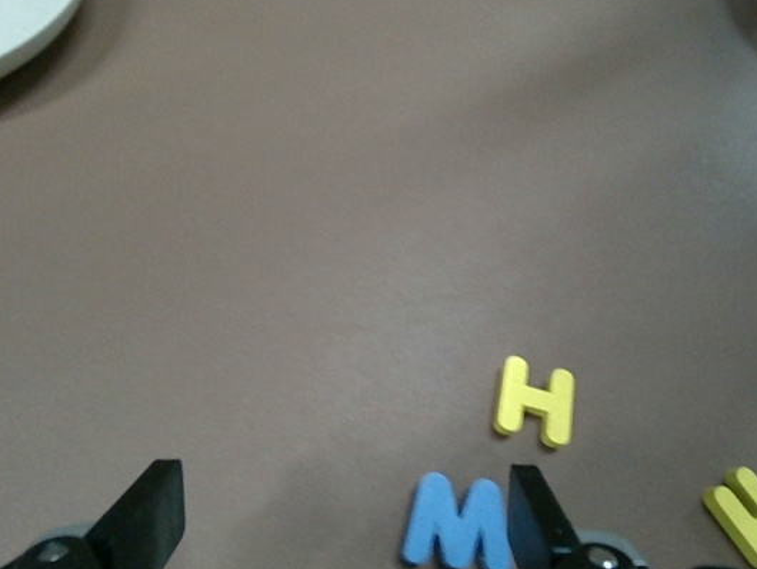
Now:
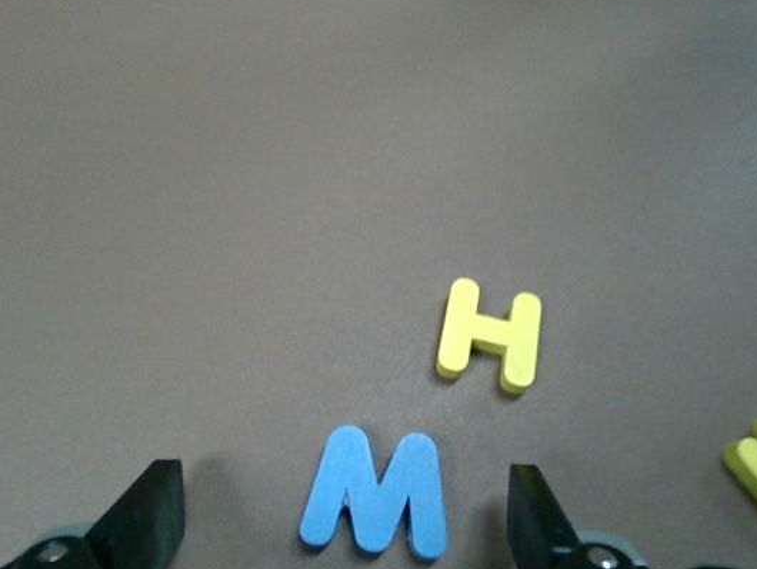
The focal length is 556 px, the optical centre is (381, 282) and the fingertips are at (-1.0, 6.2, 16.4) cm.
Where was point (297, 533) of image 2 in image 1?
[400, 554]
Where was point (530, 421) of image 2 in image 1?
[564, 470]
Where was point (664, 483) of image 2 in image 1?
[661, 518]
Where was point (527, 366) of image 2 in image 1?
[563, 428]
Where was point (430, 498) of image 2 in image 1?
[496, 528]
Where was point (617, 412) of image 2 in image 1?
[627, 464]
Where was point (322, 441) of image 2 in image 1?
[412, 481]
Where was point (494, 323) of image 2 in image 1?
[539, 393]
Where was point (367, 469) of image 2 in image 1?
[449, 506]
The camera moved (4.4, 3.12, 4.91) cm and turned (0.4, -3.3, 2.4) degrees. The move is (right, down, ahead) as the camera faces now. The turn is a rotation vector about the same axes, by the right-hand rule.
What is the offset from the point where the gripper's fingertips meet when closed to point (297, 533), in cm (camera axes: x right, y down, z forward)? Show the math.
Match in image 1: (400, 554)
Lens distortion: small
Corrected for the turn = (400, 554) rotated by (-0.4, 3.3, -2.4) degrees = (444, 558)
Disparity in x = 444 - 297 = 147 px
Pixels from centre = 444 - 381 = 63 px
Depth = (focal length × move right - pixels from centre × move ahead) / disparity = (556 × 4.4 - 63 × 4.91) / 147 = (2446.4 - 309.33) / 147 = 2137.07 / 147 = 14.5 cm
Right of the camera = (x - centre x) × depth / focal length = (297 - 381) × 14.5 / 556 = -2.2 cm
Down from the camera = (y - centre y) × depth / focal length = (533 - 282) × 14.5 / 556 = 6.5 cm
Offset = (right, down, depth) - fingertips = (-2.2, 6.5, 14.5) - (-1.0, 6.2, 16.4) = (-1.2, 0.3, -1.9) cm
Between the fingers? yes
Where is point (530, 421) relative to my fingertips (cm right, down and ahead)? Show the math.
Match in image 1: (564, 470)
Lens distortion: small
Corrected for the turn = (564, 470) rotated by (-0.4, 3.3, -2.4) degrees = (609, 470)
Disparity in x = 609 - 530 = 79 px
Pixels from centre = 609 - 381 = 228 px
Depth = (focal length × move right - pixels from centre × move ahead) / disparity = (556 × 4.4 - 228 × 4.91) / 79 = (2446.4 - 1119.48) / 79 = 1326.92 / 79 = 16.8 cm
Right of the camera = (x - centre x) × depth / focal length = (530 - 381) × 16.8 / 556 = 4.5 cm
Down from the camera = (y - centre y) × depth / focal length = (421 - 282) × 16.8 / 556 = 4.2 cm
Offset = (right, down, depth) - fingertips = (4.5, 4.2, 16.8) - (-1.0, 6.2, 16.4) = (5.5, -2.0, 0.4) cm
Between the fingers? no
